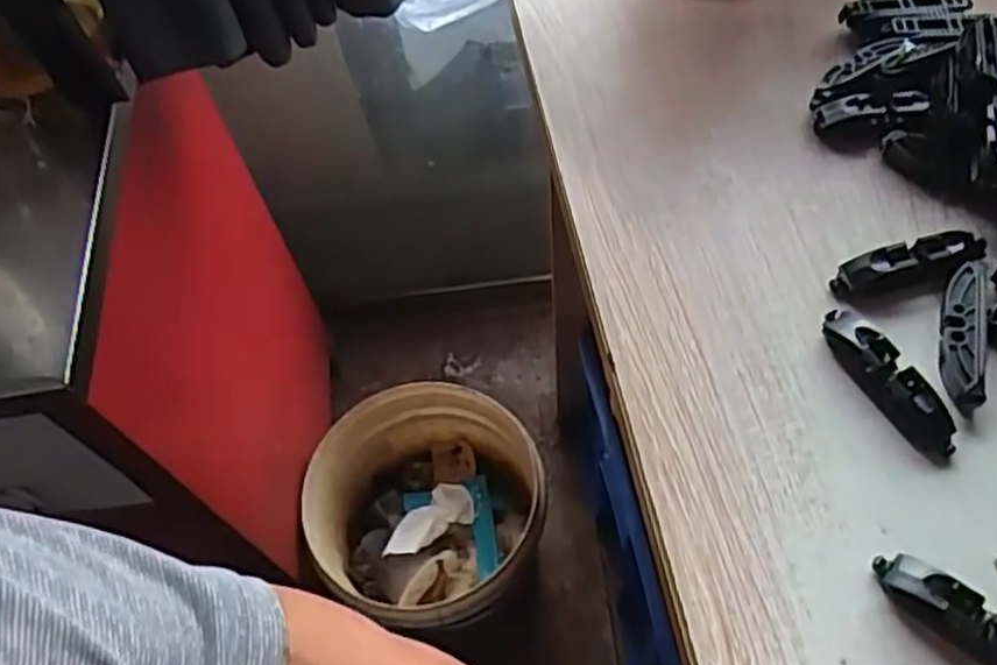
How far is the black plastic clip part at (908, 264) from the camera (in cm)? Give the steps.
Opposite edges: (829, 284), (986, 245)
Physical size ≈ 8.3 cm
Size in the image = sqrt((986 - 829)^2 + (284 - 245)^2) = 162 px
Focal length ≈ 820 px
Depth = focal length * physical size / size in the image = 820 * 8.3 / 162 = 42.0 cm
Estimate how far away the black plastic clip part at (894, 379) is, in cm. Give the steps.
Opposite edges: (826, 313), (954, 452)
Physical size ≈ 8.9 cm
Size in the image = sqrt((954 - 826)^2 + (452 - 313)^2) = 189 px
Depth = focal length * physical size / size in the image = 820 * 8.9 / 189 = 38.6 cm
